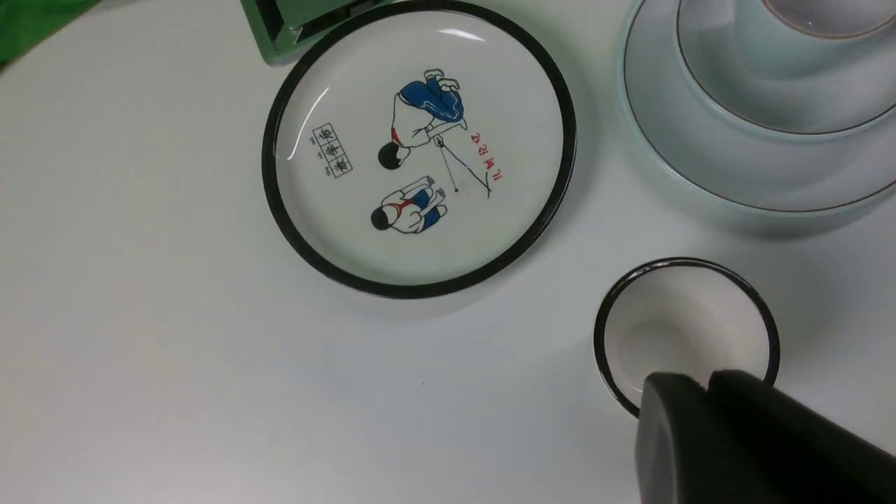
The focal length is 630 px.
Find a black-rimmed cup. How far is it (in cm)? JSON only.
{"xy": [686, 323], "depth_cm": 33.9}
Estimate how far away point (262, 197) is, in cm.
40.5
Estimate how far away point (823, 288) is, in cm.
34.9
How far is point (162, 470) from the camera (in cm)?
36.9
